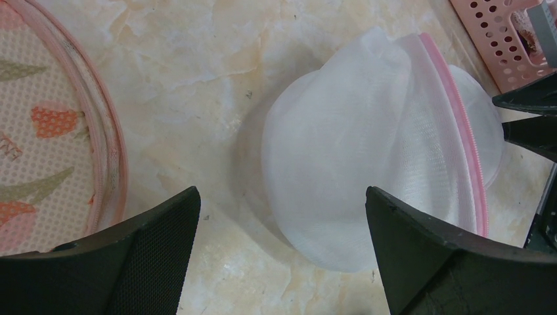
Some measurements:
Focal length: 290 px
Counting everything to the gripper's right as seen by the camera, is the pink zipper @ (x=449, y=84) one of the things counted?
yes
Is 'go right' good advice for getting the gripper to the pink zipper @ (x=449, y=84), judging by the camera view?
yes
